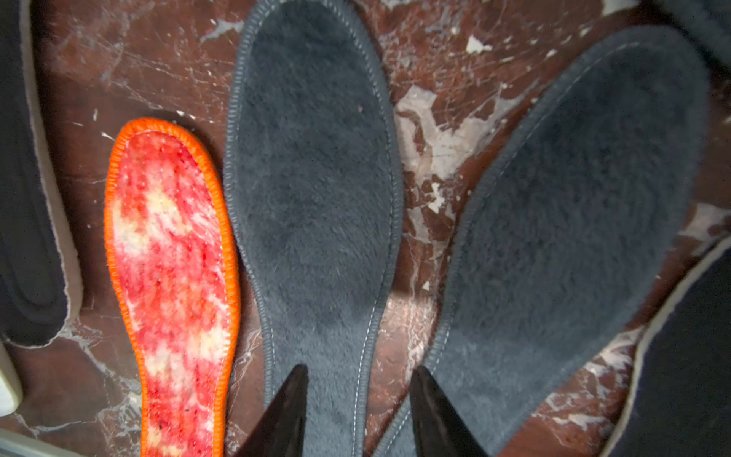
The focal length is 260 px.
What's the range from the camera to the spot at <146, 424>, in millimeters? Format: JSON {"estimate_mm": 169}
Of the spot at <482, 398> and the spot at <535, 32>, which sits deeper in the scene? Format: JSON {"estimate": "spot at <482, 398>"}
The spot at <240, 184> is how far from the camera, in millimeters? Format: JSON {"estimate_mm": 122}
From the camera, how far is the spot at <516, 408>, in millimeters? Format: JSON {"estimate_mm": 128}
